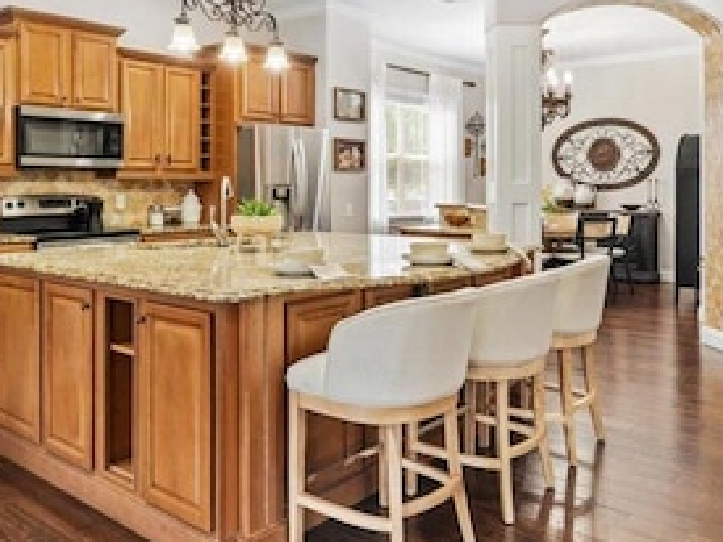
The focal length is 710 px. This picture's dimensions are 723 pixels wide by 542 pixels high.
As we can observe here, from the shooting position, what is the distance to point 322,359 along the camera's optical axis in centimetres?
245

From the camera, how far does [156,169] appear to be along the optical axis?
19.0ft

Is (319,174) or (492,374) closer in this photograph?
(492,374)

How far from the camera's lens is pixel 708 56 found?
17.0 feet

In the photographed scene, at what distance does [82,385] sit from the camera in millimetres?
2962

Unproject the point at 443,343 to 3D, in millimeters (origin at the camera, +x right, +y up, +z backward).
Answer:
(266, -216, -2287)

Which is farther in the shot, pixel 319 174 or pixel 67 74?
pixel 319 174

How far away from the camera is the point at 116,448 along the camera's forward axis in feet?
9.75

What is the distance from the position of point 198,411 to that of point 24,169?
3.40 metres

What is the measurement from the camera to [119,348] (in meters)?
2.80

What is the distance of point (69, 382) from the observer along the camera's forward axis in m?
3.03

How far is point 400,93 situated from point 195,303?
21.0 ft

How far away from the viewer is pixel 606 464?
3239mm

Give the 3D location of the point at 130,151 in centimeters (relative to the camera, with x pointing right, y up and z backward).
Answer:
(-180, 97, -559)

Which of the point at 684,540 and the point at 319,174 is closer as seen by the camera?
the point at 684,540

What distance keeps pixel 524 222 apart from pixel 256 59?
9.20 feet

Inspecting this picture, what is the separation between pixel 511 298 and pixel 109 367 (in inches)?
62.4

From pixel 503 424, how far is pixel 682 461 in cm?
108

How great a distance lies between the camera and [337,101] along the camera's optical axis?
6660 mm

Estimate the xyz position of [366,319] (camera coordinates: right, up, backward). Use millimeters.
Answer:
(23, -133, -2173)

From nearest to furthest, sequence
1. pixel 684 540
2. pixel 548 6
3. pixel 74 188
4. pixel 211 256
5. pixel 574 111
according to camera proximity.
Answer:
pixel 684 540
pixel 211 256
pixel 548 6
pixel 74 188
pixel 574 111

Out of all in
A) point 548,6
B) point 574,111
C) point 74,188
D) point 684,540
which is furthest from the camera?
point 574,111

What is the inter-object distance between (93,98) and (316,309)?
3.51 m
